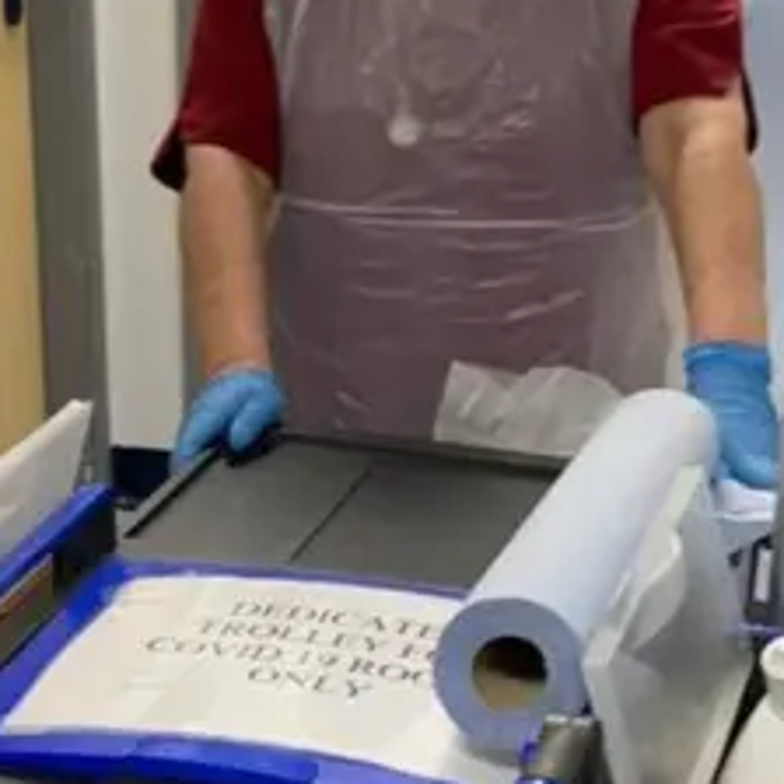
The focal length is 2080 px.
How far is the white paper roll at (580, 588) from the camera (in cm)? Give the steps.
Opposite edges: (692, 400), (465, 741)
Actual size ≈ 17.3 cm
Size in the image = √((692 − 465)² + (741 − 400)²) = 410 px
Distance from the camera = focal length × actual size / size in the image = 2080 × 17.3 / 410 = 87.8 cm
